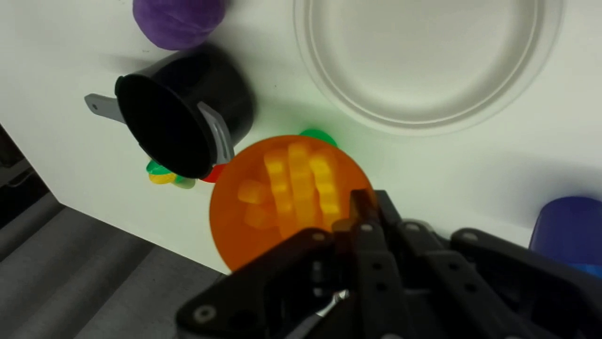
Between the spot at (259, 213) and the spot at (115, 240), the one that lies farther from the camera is the spot at (115, 240).
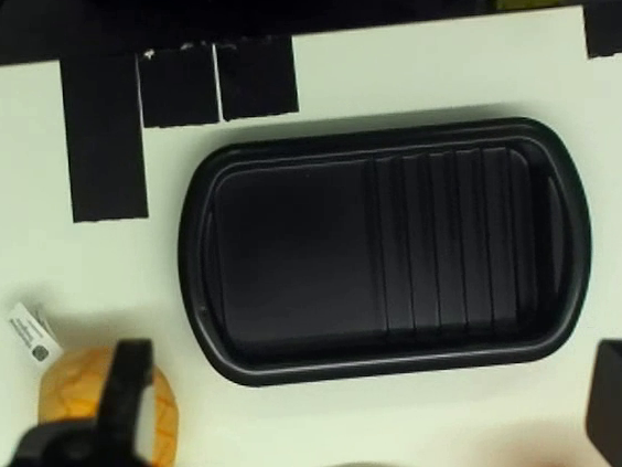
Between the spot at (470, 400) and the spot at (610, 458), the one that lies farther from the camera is the spot at (470, 400).
